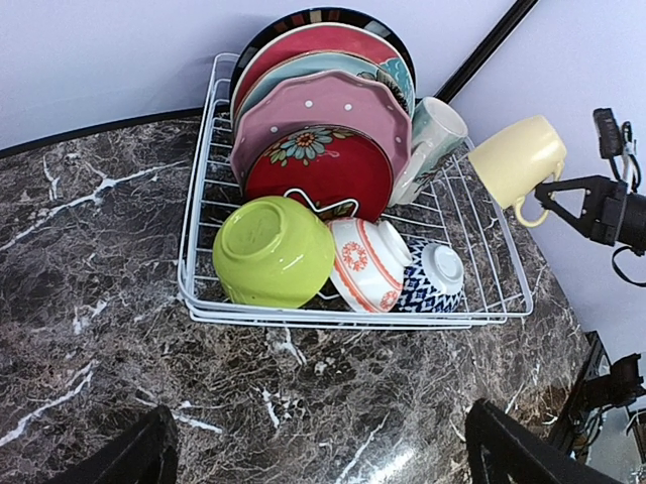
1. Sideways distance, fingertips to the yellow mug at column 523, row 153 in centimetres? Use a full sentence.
In the left-right direction, the yellow mug at column 523, row 153 is displaced from the claw by 22 cm to the right.
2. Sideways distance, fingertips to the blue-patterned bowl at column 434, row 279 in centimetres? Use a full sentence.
In the left-right direction, the blue-patterned bowl at column 434, row 279 is displaced from the claw by 13 cm to the right.
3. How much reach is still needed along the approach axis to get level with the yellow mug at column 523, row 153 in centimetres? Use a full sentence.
Along where the gripper points, the separation between its tips and the yellow mug at column 523, row 153 is 27 cm.
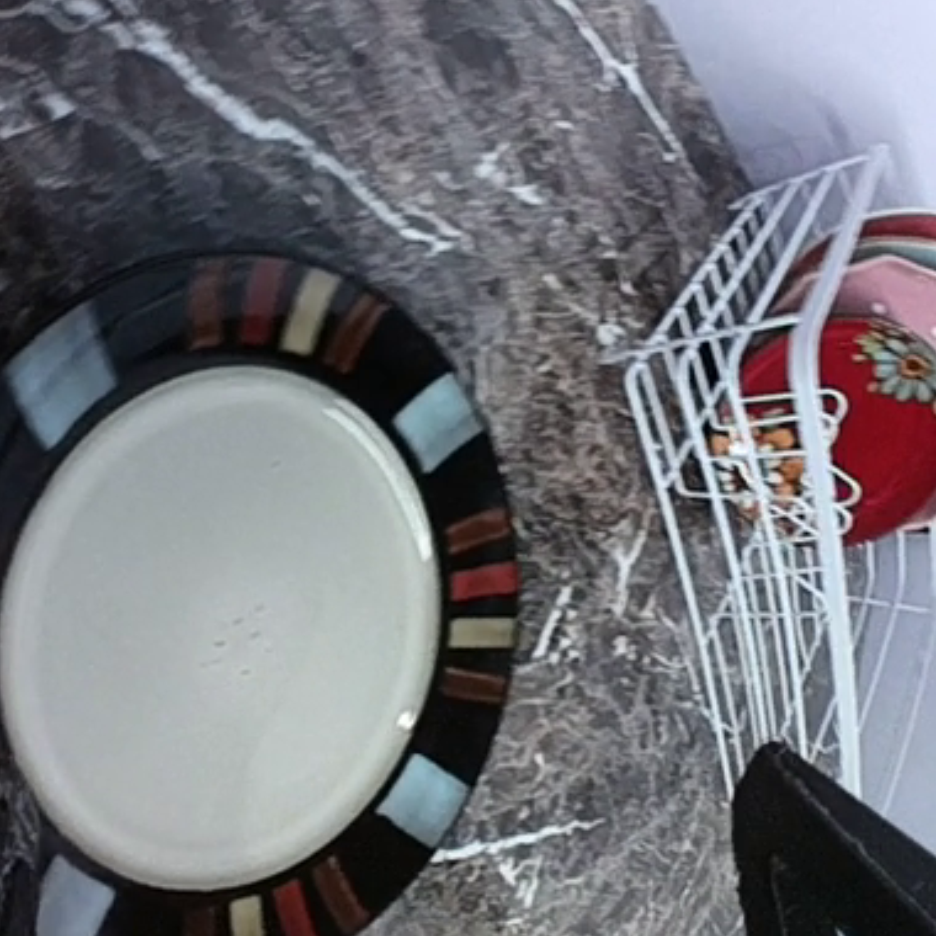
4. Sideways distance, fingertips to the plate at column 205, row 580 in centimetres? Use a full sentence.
In the left-right direction, the plate at column 205, row 580 is displaced from the claw by 5 cm to the left.
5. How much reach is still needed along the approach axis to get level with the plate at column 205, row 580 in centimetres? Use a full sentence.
Along where the gripper points, the separation between its tips and the plate at column 205, row 580 is 12 cm.
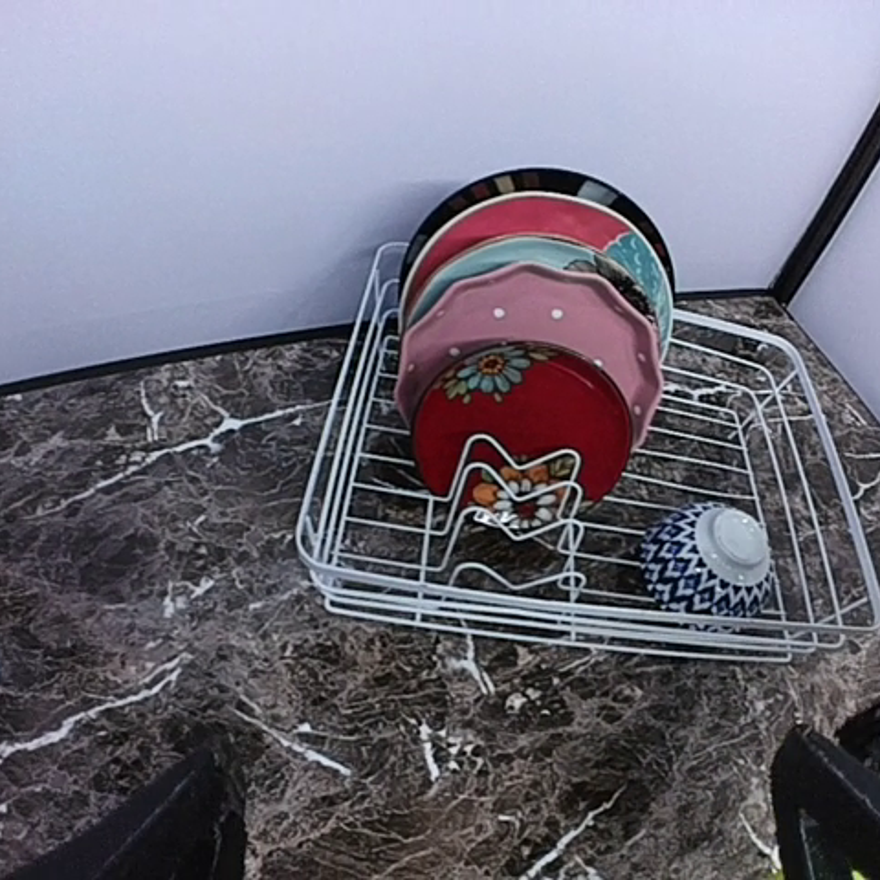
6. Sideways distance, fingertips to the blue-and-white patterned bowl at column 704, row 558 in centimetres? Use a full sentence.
In the left-right direction, the blue-and-white patterned bowl at column 704, row 558 is displaced from the claw by 15 cm to the right.
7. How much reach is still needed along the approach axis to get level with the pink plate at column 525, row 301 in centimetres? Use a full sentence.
Along where the gripper points, the separation between its tips and the pink plate at column 525, row 301 is 37 cm.
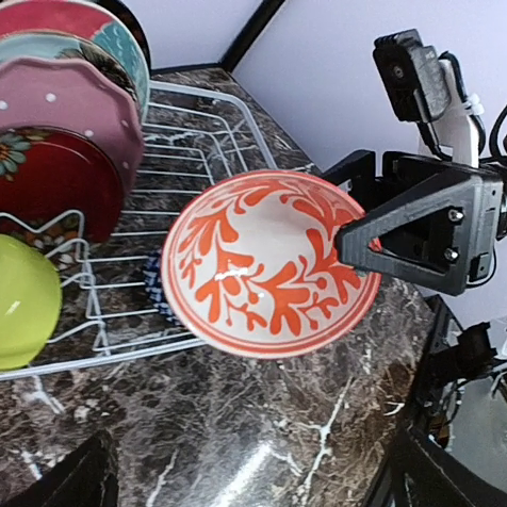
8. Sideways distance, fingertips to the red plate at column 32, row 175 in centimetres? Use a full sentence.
In the left-right direction, the red plate at column 32, row 175 is displaced from the claw by 18 cm to the left.
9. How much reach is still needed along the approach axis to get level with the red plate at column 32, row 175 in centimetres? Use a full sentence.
Along where the gripper points, the separation between its tips and the red plate at column 32, row 175 is 20 cm.
